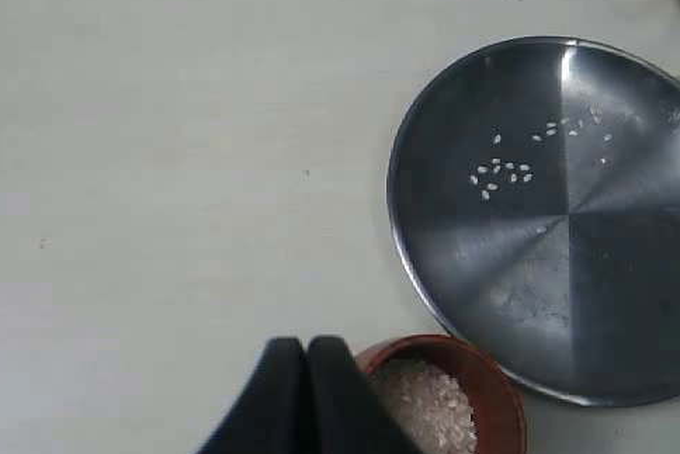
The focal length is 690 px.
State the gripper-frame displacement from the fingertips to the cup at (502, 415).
right 8 centimetres; down 10 centimetres; forward 13 centimetres

